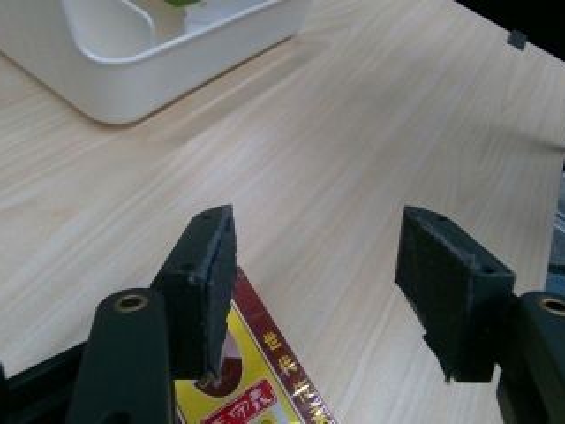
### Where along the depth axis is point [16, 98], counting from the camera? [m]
Around 0.220 meters.

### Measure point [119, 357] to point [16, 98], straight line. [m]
Around 0.226 meters.

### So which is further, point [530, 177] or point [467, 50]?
Point [467, 50].

